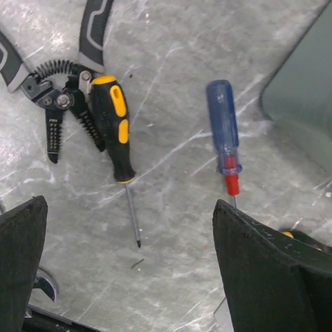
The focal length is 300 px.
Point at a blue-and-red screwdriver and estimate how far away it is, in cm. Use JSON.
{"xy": [224, 132], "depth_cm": 25.0}
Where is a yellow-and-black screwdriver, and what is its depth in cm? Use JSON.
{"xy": [116, 132], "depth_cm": 22.2}
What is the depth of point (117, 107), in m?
0.215
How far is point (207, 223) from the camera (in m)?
0.296
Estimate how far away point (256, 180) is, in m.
0.293
